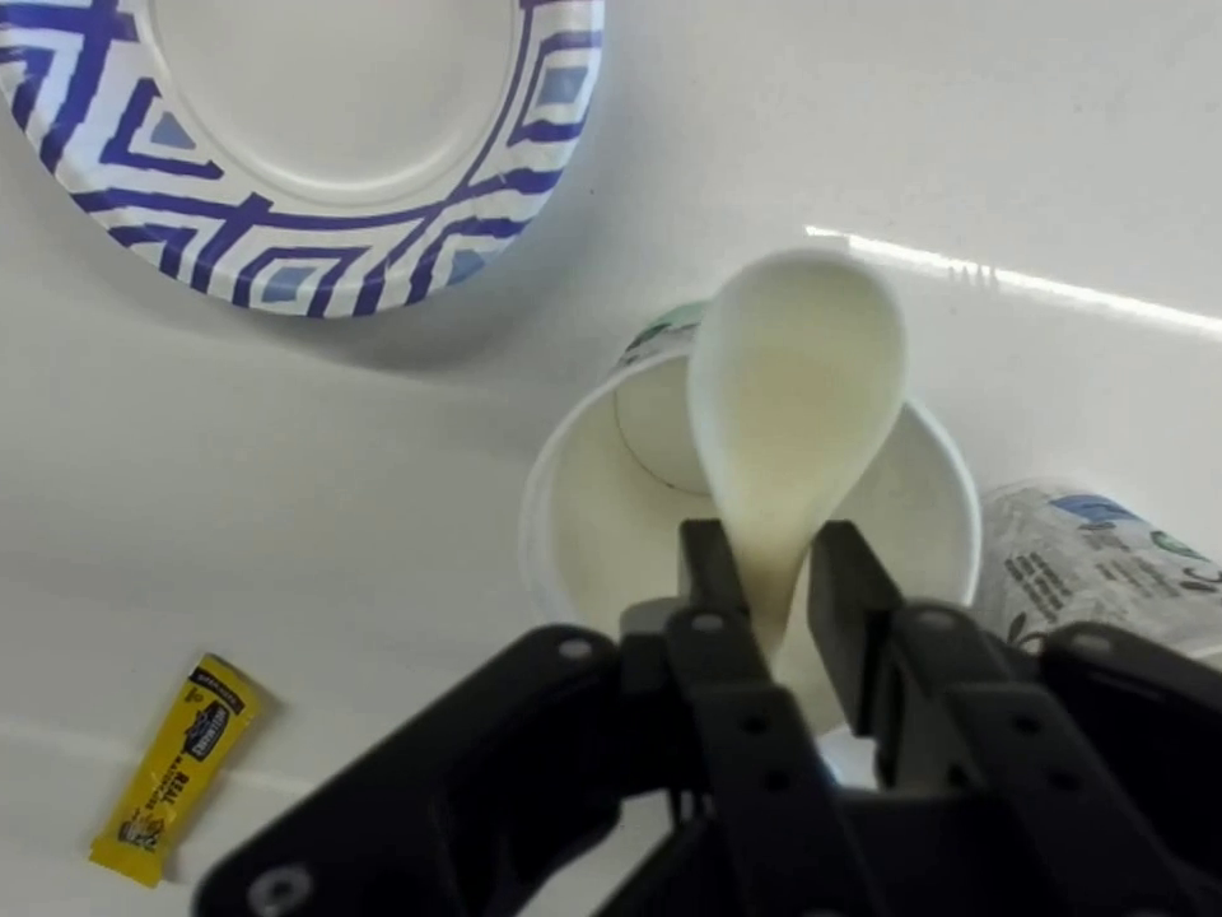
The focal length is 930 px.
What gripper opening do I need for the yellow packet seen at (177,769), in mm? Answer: Approx. 26 mm.
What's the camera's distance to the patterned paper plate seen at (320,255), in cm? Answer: Approx. 24.7 cm.
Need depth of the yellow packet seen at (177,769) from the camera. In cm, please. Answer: Approx. 33.7 cm.
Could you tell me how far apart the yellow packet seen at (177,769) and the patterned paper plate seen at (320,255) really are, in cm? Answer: Approx. 20.4 cm.
